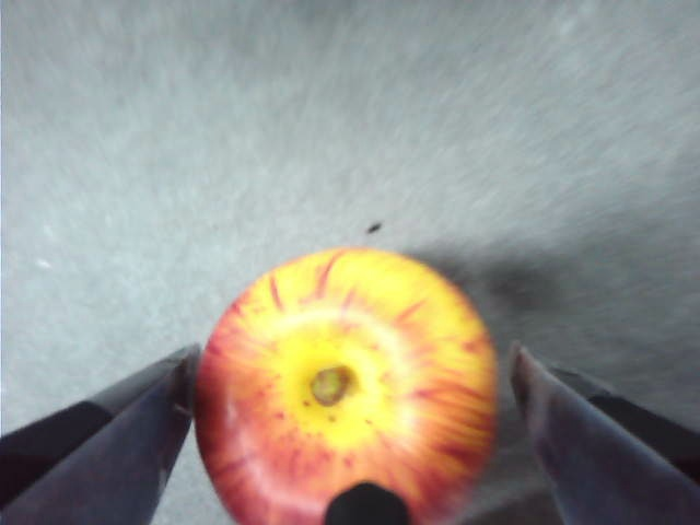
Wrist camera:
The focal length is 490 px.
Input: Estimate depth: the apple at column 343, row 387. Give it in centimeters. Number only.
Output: 9.7
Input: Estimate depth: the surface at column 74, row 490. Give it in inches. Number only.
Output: 3.1
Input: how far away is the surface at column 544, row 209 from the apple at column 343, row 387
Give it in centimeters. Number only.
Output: 10.0
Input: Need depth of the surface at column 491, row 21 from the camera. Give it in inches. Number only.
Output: 6.7
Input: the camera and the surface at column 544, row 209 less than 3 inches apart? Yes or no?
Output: no
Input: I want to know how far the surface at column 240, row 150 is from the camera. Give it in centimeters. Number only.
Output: 17.1
